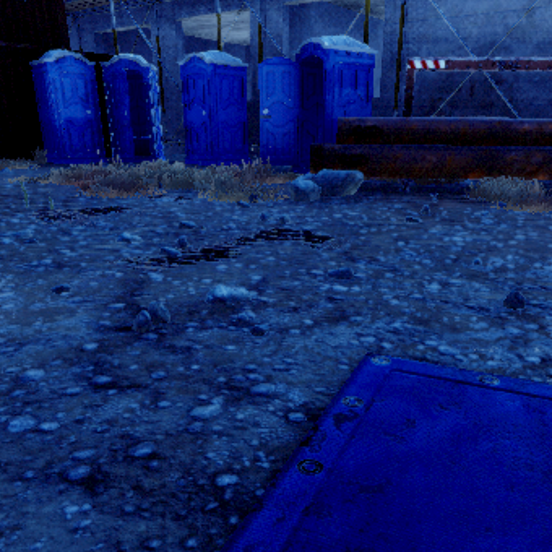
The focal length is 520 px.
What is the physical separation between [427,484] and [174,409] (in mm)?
871

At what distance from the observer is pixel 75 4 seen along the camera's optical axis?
17.6 metres

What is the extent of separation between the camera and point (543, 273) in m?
3.50

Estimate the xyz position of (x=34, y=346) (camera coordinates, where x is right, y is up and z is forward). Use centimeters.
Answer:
(-105, -32, 229)

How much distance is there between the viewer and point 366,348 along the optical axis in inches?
87.9

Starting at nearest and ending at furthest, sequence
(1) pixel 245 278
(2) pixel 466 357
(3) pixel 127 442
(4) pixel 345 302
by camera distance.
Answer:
(3) pixel 127 442 < (2) pixel 466 357 < (4) pixel 345 302 < (1) pixel 245 278

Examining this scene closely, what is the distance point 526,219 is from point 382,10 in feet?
44.9

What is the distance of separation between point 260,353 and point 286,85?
9.18 metres

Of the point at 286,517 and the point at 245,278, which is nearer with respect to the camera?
the point at 286,517

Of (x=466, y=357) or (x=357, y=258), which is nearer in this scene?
(x=466, y=357)

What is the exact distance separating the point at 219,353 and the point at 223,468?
0.81 m

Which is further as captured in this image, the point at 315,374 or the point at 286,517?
the point at 315,374

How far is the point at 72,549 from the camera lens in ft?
3.74

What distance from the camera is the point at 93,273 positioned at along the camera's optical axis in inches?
136

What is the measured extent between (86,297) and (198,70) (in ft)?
34.4

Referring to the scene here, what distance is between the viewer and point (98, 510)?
1.26 m

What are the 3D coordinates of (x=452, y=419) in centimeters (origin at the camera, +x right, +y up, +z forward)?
(57, -47, 161)

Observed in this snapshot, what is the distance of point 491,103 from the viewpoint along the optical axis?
36.7 feet

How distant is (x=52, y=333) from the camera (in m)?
2.44

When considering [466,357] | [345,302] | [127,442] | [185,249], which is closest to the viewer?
[127,442]

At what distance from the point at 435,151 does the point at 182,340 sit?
661 cm

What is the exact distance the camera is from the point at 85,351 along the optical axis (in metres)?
2.23

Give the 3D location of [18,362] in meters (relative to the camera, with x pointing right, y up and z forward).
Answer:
(-1.04, -0.36, 2.12)
